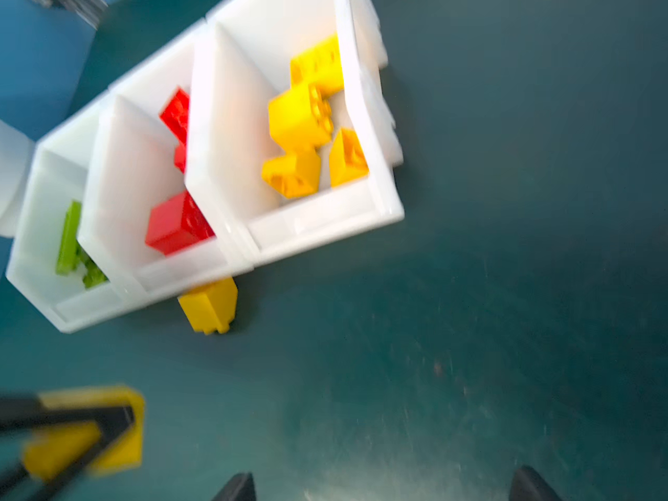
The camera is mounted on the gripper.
Input: If every pixel's x is replaced by image width minus x, does the red plastic brick at (176, 227) then sit to the right or left of the yellow brick at (299, 110)?
A: left B: right
Output: B
Input: If this image were split down the middle into two tiles, which tile would hold the yellow lego at (208, 304), right or left?
A: left B: right
Output: A
Input: Working up from the photo's lower edge, would the yellow lego at (208, 304) be met sooner than the red plastic brick at (176, 227)?
A: yes B: no
Output: A
Input: Would nudging the red plastic brick at (176, 227) rightward in the camera's view give it more room from the yellow brick at (299, 110)?
A: no B: yes
Output: A
Input: If x were measured leftward from the right edge, which of the yellow lego at (208, 304) and the image centre would have the higher x, the object or the centre?
A: the object B: the centre
Output: A
Input: With a gradient filter shading the upper part of the frame, which of the red plastic brick at (176, 227) or the yellow lego at (208, 304) receives heavier shading?
A: the yellow lego B: the red plastic brick
Output: B
